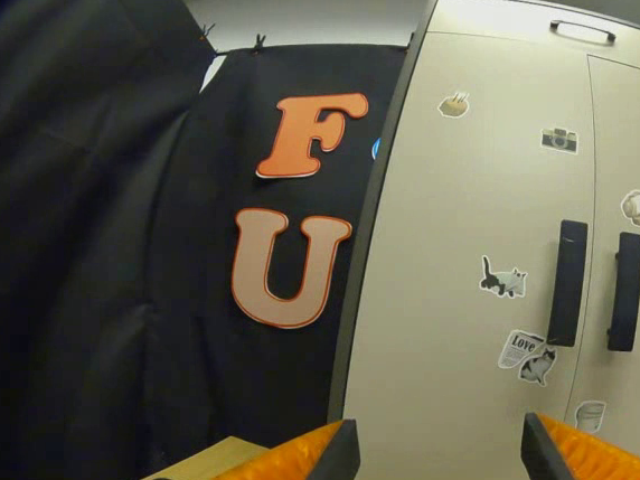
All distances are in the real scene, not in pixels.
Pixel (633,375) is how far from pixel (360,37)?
Approx. 53 in
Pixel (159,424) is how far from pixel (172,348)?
Approx. 10 in
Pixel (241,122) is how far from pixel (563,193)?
Approx. 37 in
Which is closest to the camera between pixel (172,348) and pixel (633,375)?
Pixel (633,375)
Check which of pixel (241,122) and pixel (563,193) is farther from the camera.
Pixel (241,122)
